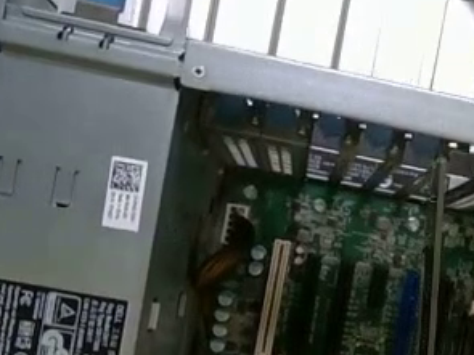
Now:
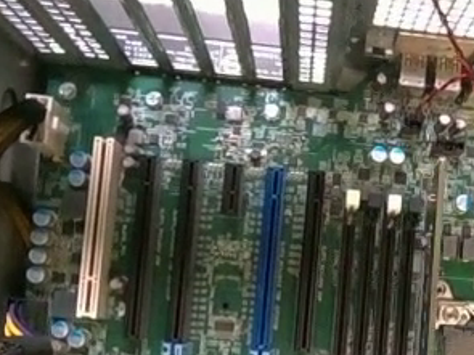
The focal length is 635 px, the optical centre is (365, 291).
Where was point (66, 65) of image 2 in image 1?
[253, 173]
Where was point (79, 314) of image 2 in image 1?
out of view
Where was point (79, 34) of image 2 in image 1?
[281, 165]
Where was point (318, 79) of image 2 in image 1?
[459, 207]
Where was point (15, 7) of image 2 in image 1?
[245, 152]
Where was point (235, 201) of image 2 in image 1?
[379, 297]
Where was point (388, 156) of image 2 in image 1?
out of view
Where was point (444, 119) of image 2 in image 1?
out of view
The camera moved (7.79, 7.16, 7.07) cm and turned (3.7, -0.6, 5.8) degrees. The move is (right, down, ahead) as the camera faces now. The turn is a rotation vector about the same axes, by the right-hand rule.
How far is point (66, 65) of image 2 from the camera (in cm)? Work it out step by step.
In image 1: (253, 173)
Lens distortion: small
Without the rotation = (253, 173) rotated by (-3.7, 0.6, -5.8) degrees = (252, 226)
Shift in x = 252 - 66 = 186 px
Pixels from centre = 252 - 365 = -113 px
Depth = (focal length * move right - pixels from centre * move ahead) / shift = (635 * 7.79 - (-113) * 7.07) / 186 = (4946.65 - (-798.91)) / 186 = 5745.56 / 186 = 30.9 cm
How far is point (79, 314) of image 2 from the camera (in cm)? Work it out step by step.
In image 1: out of view, so can't triangulate
Depth ≈ 29.2 cm
